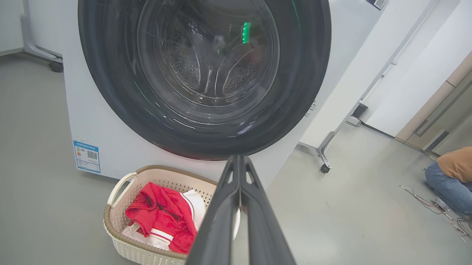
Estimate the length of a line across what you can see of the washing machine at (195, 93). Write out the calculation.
True size ≈ 60.4 cm
Edges: (66, 93), (329, 93)
Apparent size = 329 - 66 = 263 px
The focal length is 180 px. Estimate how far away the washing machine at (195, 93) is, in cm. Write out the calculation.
Depth = focal length * true size / apparent size = 180 * 60.4 / 263 = 41.3 cm
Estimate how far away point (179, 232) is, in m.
0.447
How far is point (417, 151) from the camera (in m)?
2.843
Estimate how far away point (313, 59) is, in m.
0.331
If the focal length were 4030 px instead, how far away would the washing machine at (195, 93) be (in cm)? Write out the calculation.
Depth = focal length * true size / apparent size = 4030 * 60.4 / 263 = 925.5 cm
